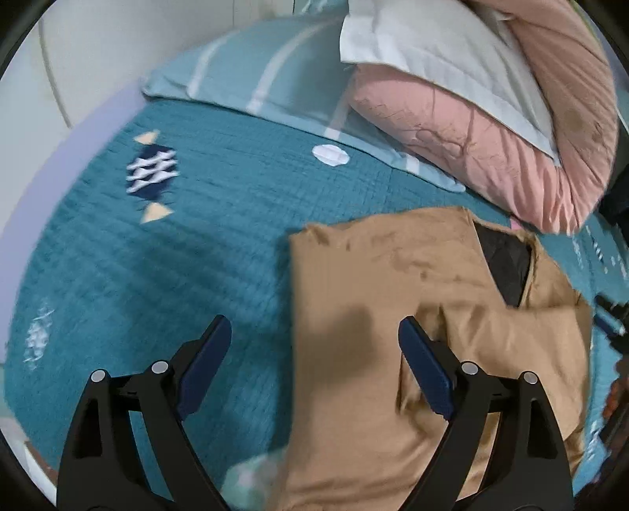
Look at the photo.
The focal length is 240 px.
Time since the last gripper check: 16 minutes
Range to the light blue striped pillow @ column 256, row 70? A rough figure will do. -> about 10 inches
The spot at column 410, row 136 is less than 6 inches from camera, true? -> no
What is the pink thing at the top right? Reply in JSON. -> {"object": "pillow"}
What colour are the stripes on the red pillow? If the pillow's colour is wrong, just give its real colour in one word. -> Blue
Taking depth into account, what's the distance between the light blue striped pillow @ column 256, row 70 and the spot at column 288, row 381? A rough figure will do. -> about 14 inches
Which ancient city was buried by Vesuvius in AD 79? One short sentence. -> Vesuvius buried the Roman city of Pompeii.
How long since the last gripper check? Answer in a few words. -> 16 minutes
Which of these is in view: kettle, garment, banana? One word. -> Garment
Estimate depth: the spot at column 430, row 430. A rough figure will do. -> about 5 inches
